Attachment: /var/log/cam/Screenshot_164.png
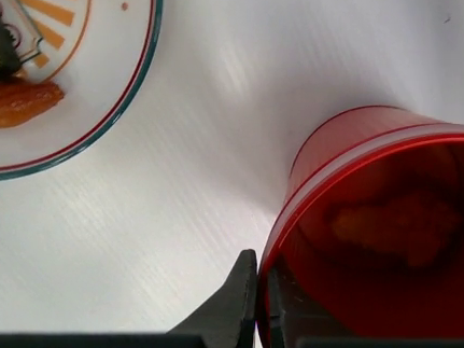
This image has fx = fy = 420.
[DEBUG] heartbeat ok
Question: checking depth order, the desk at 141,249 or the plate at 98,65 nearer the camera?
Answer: plate

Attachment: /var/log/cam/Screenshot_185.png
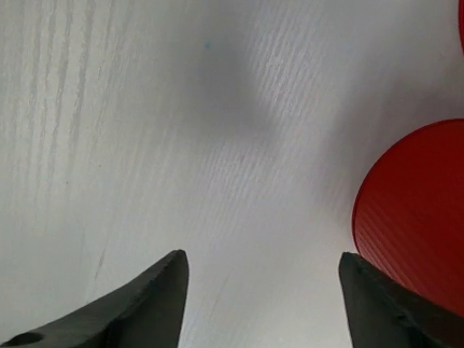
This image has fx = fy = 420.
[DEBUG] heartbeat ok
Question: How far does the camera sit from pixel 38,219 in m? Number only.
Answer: 0.207

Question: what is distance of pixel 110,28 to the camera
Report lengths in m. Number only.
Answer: 0.178

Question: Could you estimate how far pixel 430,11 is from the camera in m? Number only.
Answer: 0.188

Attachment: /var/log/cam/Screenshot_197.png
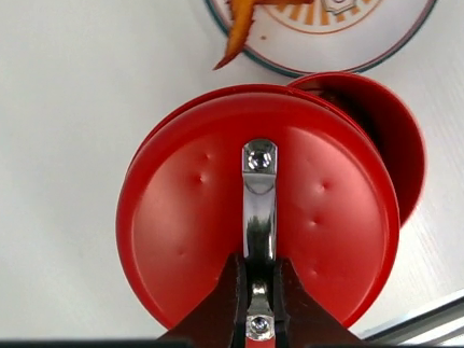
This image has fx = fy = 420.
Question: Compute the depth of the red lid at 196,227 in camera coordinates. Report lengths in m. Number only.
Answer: 0.146

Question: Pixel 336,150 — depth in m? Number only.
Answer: 0.136

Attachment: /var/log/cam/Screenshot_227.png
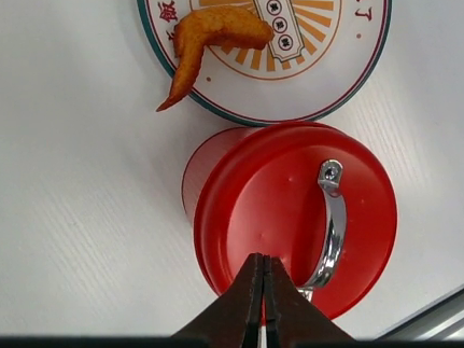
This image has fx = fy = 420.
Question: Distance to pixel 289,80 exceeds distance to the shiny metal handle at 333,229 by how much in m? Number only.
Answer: 0.165

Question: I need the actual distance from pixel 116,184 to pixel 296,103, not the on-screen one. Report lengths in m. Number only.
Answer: 0.160

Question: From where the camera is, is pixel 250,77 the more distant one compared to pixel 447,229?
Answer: No.

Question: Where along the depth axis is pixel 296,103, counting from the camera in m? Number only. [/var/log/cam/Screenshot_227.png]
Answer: 0.349

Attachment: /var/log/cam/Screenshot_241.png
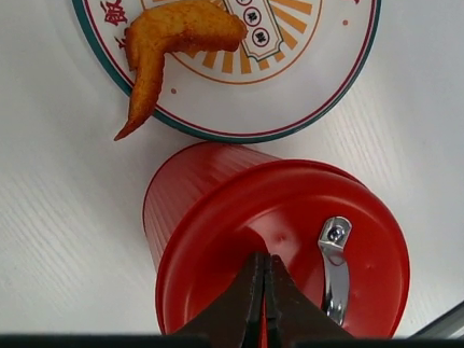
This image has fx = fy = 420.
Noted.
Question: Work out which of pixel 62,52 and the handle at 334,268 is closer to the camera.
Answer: handle at 334,268

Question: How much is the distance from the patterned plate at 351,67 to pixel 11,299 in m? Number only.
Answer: 0.283

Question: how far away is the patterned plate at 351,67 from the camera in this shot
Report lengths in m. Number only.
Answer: 0.303

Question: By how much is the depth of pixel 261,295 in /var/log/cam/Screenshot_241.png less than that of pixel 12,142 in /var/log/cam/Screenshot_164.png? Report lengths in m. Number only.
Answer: 0.130

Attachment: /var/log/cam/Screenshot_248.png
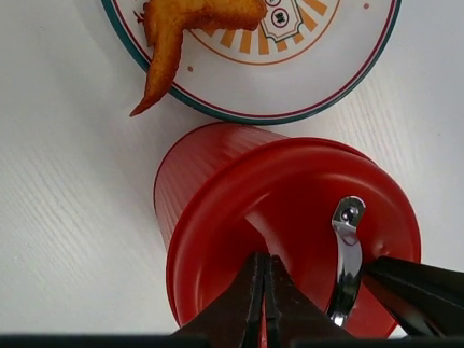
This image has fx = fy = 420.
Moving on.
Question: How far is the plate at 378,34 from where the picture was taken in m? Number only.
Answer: 0.295

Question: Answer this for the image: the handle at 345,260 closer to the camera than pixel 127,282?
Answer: Yes.

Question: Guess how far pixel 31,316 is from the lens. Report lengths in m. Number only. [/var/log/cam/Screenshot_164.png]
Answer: 0.276

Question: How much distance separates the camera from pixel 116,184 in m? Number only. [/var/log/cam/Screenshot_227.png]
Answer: 0.343

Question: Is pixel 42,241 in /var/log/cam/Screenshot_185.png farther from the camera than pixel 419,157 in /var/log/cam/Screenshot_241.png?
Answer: No.

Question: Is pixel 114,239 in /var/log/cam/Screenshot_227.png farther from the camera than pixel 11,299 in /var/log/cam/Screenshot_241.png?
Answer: Yes.

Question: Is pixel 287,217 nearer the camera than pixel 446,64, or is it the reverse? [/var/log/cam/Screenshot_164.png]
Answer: pixel 287,217

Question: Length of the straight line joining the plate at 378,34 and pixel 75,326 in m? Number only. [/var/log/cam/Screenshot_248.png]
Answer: 0.299

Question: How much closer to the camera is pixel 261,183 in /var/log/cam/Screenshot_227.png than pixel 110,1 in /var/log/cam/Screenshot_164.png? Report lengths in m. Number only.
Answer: 0.032

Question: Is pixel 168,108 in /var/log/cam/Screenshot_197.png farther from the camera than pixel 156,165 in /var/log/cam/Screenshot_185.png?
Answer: Yes.

